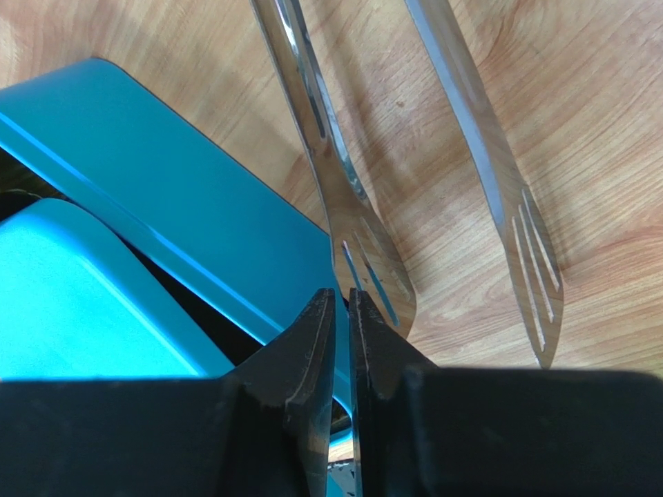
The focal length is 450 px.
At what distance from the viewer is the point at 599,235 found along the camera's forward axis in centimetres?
14.3

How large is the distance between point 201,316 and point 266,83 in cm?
8.5

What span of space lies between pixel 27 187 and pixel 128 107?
5.6 cm

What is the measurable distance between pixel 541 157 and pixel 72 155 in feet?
0.496

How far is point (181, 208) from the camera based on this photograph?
0.159 m

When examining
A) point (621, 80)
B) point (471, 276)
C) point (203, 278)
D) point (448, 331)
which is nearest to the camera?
point (621, 80)

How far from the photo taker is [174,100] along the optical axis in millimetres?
180

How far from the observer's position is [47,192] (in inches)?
7.16

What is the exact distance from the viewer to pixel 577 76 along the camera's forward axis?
12.0cm

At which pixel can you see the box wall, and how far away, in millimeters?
(165,208), 156 millimeters

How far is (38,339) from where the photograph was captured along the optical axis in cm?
18.3

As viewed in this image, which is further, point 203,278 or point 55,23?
point 55,23

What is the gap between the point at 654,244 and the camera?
0.454ft

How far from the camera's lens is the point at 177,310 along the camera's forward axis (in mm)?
148

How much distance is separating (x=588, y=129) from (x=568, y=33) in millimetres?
28

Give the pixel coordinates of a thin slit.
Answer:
[352, 266]

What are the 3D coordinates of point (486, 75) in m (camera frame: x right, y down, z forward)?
(0.046, -0.051, 0.129)

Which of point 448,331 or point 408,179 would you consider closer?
point 408,179

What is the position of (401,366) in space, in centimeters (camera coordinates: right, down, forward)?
(1.3, 2.1, 8.0)
